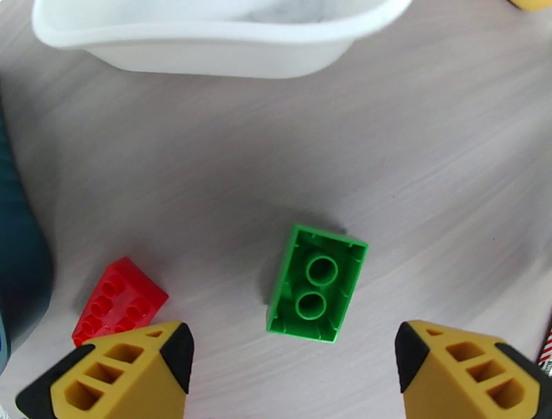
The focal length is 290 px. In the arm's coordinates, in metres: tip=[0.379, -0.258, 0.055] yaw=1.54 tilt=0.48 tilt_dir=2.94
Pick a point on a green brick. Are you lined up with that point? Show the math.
Green brick: at (317, 284)
Going straight down, the gripper lands at: (285, 321)
Error right in the picture: about 0.012 m
Error up in the picture: about 0.017 m
Picture right, in the arm's axes = (cos(yaw), sin(yaw)) = (cos(1.54), sin(1.54)) = (0.031, 1.000)
Picture up, in the arm's axes = (-sin(yaw), cos(yaw)) = (-1.000, 0.031)
Move = error right * picture right + error up * picture up = 0.012 * (0.031, 1.000) + 0.017 * (-1.000, 0.031) = (-0.017, 0.013) m
Goal = tip + move = (0.379, -0.258) + (-0.017, 0.013) = (0.362, -0.245) m
Distance to move = sqrt((-0.017)^2 + 0.013^2) = 0.021 m
Lined up (within 0.02 m)? 0.021 >= 0.02, so no
